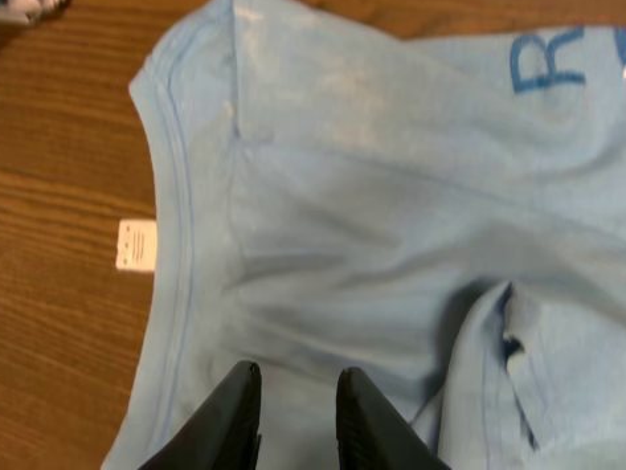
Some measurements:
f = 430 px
To move the collar off the picture by the shortest route, should it be slid left or right? Answer: left
Was the camera aimed too far left to have the collar centred? Answer: no
